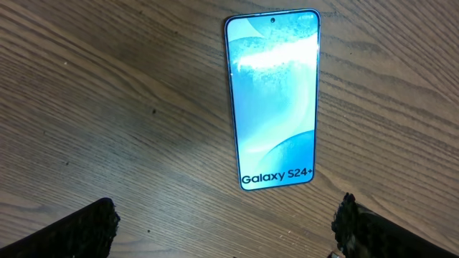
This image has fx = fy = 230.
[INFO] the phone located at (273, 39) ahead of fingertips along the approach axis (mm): 122
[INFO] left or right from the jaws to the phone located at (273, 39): right
